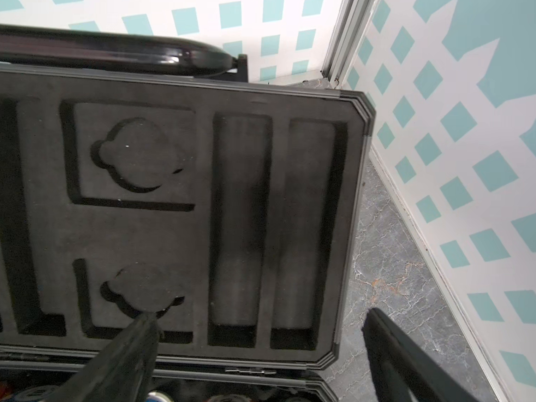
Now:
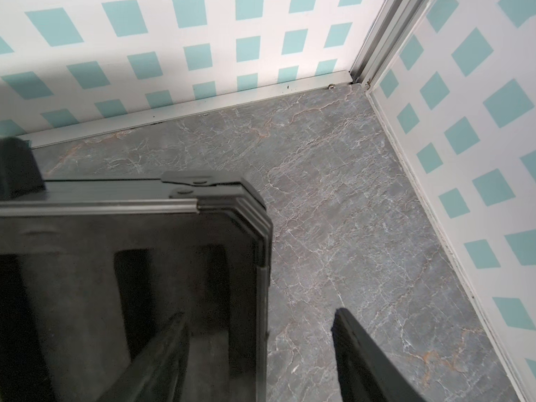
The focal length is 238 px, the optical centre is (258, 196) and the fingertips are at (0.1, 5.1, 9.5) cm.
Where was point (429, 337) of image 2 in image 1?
[378, 269]
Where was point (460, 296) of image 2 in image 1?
[405, 238]
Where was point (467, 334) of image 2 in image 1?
[410, 267]
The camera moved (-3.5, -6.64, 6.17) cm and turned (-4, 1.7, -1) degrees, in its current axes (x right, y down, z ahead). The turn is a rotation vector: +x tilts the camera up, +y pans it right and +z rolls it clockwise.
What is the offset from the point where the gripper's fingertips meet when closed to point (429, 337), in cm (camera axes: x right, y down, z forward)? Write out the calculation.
In image 1: (378, 269)
Lens distortion: small
With the camera's turn undone = (378, 269) rotated by (4, -1.7, 1) degrees = (366, 252)
Parallax in y = 252 − 337 = -85 px
Pixels from centre = 252 − 196 = 56 px
Depth = (focal length × move down − pixels from centre × move ahead) / parallax = (238 × (-6.64) − 56 × 6.17) / (-85) = (-1580.32 − 345.52) / (-85) = -1925.84 / (-85) = 22.7 cm
Right of the camera ≈ 16.5 cm
Down from the camera ≈ 12.6 cm
Offset = (right, down, depth) − fingertips = (16.5, 12.6, 22.7) − (0.1, 5.1, 9.5) = (16.4, 7.5, 13.2) cm
If I closed now, would that point be between the fingertips? no
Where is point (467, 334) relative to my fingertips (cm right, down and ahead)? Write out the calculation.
In image 1: (410, 267)
Lens distortion: small
With the camera's turn undone = (410, 267) rotated by (4, -1.7, 1) degrees = (397, 251)
Parallax in y = 251 − 334 = -83 px
Pixels from centre = 251 − 196 = 55 px
Depth = (focal length × move down − pixels from centre × move ahead) / parallax = (238 × (-6.64) − 55 × 6.17) / (-83) = (-1580.32 − 339.35) / (-83) = -1919.67 / (-83) = 23.1 cm
Right of the camera ≈ 20.4 cm
Down from the camera ≈ 12.6 cm
Offset = (right, down, depth) − fingertips = (20.4, 12.6, 23.1) − (0.1, 5.1, 9.5) = (20.3, 7.5, 13.6) cm
If I closed now, would that point be between the fingertips? no
